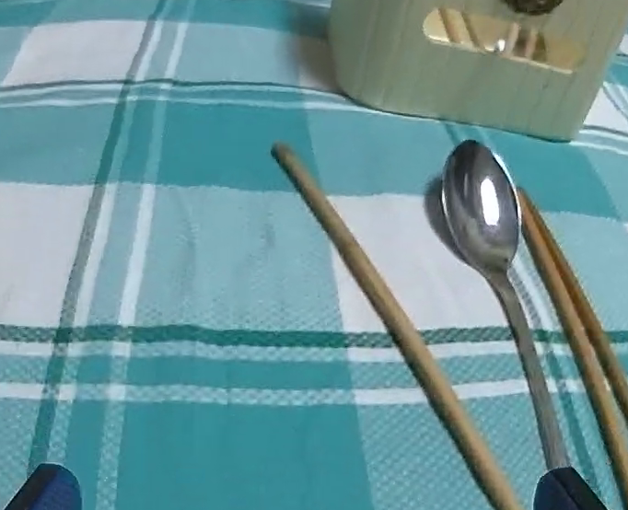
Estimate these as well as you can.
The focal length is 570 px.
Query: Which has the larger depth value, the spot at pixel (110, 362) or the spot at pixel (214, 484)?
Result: The spot at pixel (110, 362).
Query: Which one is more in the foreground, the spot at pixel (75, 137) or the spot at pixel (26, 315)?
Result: The spot at pixel (26, 315).
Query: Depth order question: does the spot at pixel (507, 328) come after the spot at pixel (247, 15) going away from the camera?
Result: No.
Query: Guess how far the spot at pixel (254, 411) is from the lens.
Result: 16.5 cm.
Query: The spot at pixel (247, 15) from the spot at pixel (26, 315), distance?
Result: 28.1 cm.
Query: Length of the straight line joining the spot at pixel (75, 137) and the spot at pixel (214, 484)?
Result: 17.9 cm.
